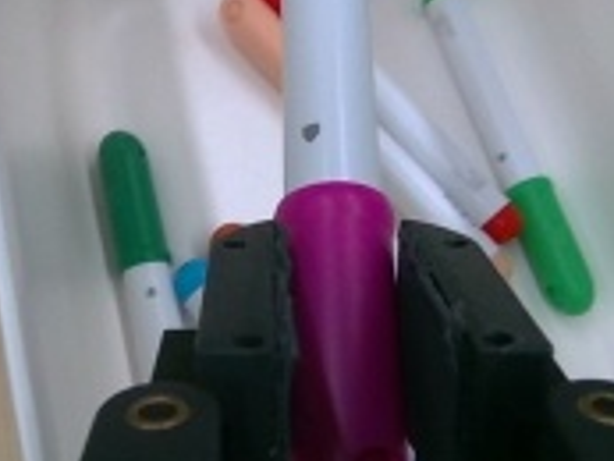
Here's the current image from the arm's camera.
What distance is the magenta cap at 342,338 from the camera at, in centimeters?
9.6cm.
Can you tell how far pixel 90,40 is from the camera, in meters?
0.259m.
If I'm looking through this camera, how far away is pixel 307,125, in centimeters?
12.8cm.
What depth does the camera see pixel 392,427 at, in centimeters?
9.3cm.
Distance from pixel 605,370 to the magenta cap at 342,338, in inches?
7.4in.
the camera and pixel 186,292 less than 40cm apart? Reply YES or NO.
YES.
